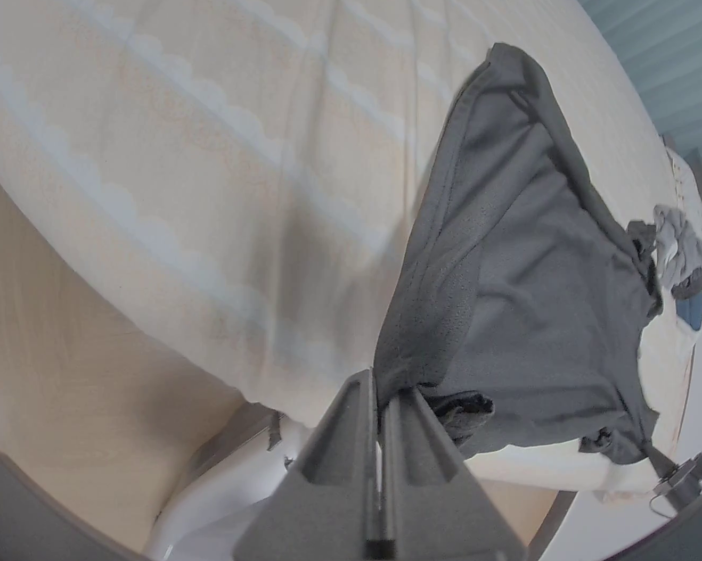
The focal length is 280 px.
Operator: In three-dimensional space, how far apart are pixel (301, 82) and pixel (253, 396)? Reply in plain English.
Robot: Measured in 3D, the distance from pixel (301, 82) to pixel (253, 396) is 7 in.
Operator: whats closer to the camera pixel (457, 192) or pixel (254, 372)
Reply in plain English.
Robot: Between pixel (457, 192) and pixel (254, 372), the one more in the foreground is pixel (254, 372).
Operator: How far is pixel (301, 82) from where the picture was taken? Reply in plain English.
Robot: The distance from the camera to pixel (301, 82) comes out to 6 in.
